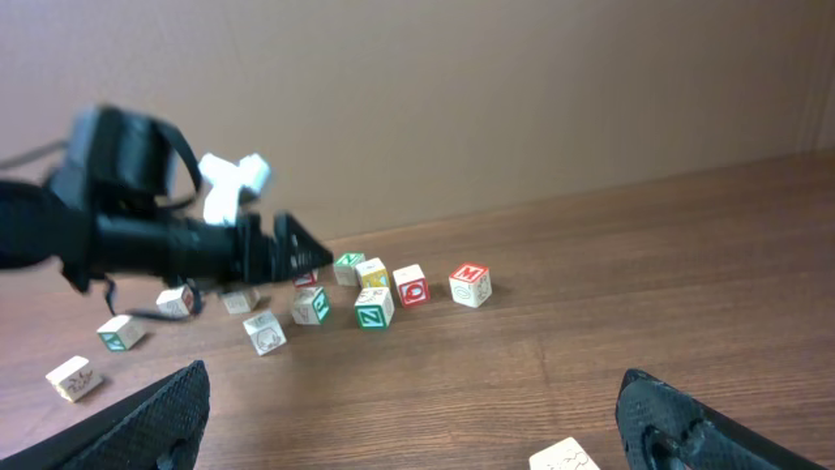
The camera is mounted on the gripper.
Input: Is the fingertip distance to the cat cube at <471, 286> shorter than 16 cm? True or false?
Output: false
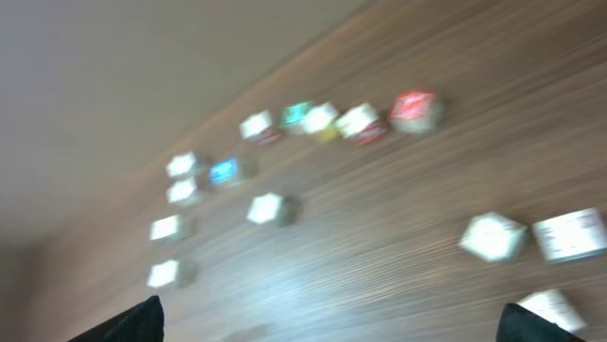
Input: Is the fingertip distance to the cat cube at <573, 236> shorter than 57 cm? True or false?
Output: true
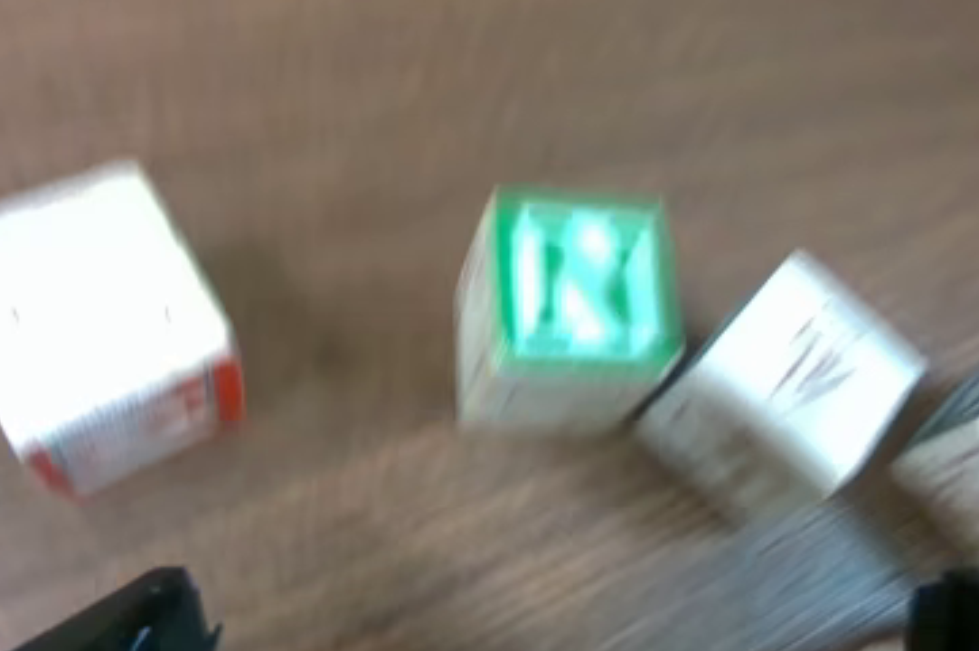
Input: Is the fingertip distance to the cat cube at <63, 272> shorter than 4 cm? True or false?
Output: false
